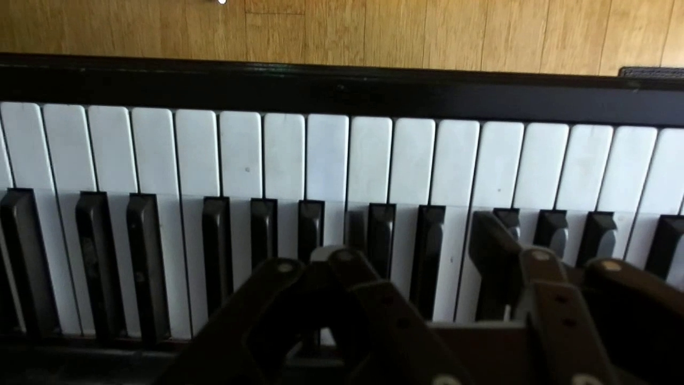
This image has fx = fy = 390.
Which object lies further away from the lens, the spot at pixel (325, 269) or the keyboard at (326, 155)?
the keyboard at (326, 155)
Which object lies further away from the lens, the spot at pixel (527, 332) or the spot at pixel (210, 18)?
the spot at pixel (210, 18)
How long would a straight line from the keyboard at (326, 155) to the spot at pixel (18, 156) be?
17.1 cm
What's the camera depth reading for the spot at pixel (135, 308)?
24.4 cm
